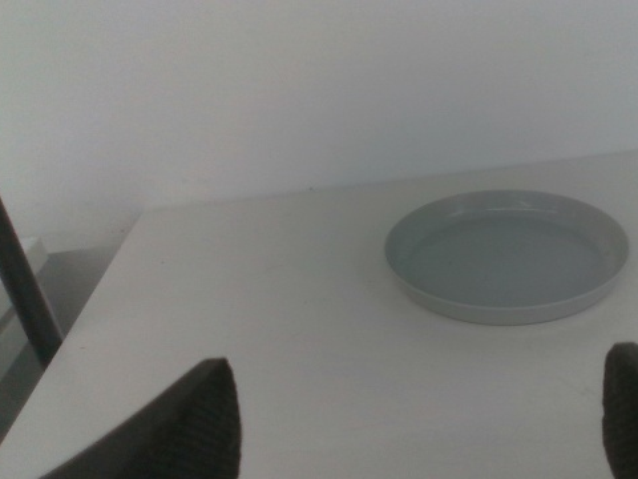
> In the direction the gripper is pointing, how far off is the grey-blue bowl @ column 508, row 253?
355 mm.
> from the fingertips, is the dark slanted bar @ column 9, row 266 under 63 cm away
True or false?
True.
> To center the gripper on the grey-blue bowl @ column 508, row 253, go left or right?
Right.
